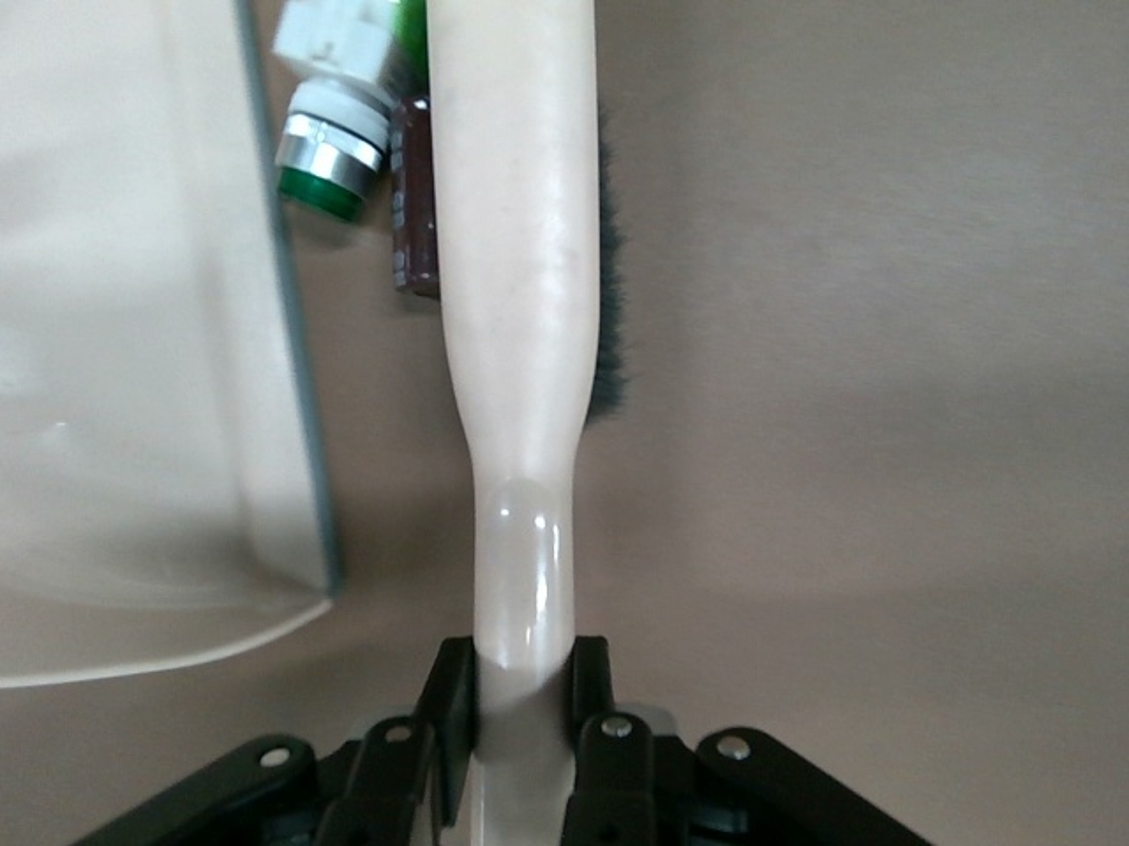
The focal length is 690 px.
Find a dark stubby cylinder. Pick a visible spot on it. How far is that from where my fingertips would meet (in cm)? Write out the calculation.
Where the fingertips would meet: at (524, 674), depth: about 16.4 cm
Dark stubby cylinder: at (417, 205), depth: about 17.7 cm
Ahead = object depth - fingertip depth = 17.7 - 16.4 = 1.3 cm
Right of the fingertips: about -2.9 cm
Down from the fingertips: about -11.7 cm
Straight-line distance = sqrt(ahead^2 + right^2 + down^2) = sqrt(1.3^2 + (-2.9)^2 + (-11.7)^2) = 12.1 cm
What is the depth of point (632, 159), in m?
0.194
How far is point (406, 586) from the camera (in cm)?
21.0
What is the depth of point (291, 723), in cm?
21.7
